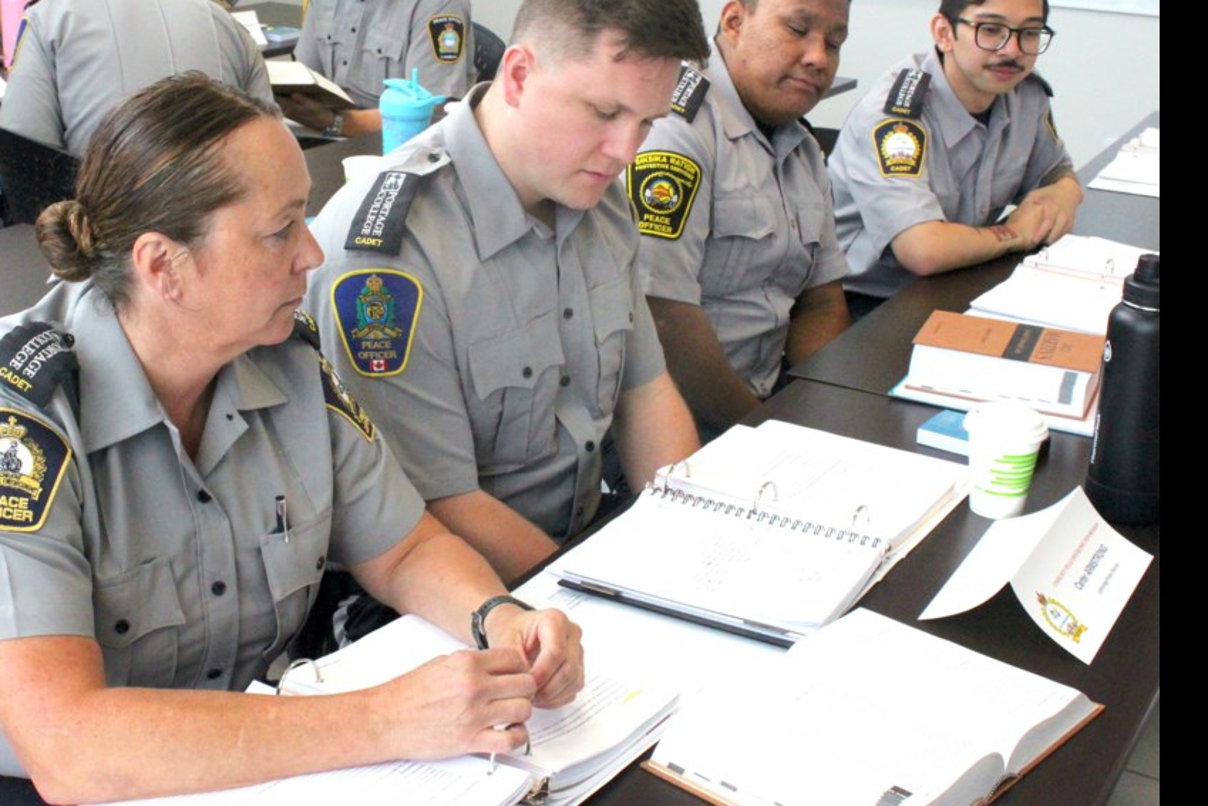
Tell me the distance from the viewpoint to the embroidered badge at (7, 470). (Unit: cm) It's about 153.8 centimeters away.
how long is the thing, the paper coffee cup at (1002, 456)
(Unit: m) 0.106 meters.
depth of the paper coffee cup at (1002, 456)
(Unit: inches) Estimated at 73.6 inches.
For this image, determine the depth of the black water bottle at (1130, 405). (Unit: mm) 1830 millimeters.
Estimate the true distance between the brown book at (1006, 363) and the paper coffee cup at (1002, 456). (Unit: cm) About 27.8 centimeters.
